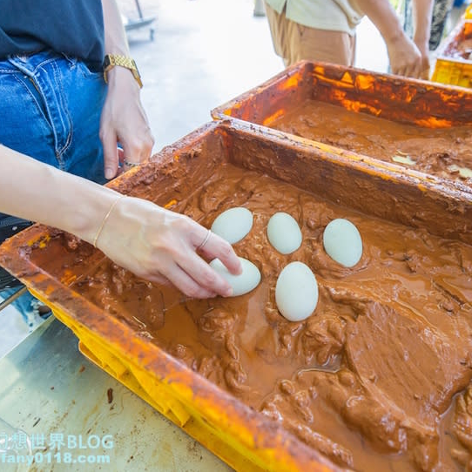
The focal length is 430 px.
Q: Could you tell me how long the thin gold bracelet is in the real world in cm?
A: Roughly 5.3cm
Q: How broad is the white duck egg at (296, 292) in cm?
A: Roughly 4.5cm
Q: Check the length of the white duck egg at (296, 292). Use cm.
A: Roughly 6.5cm
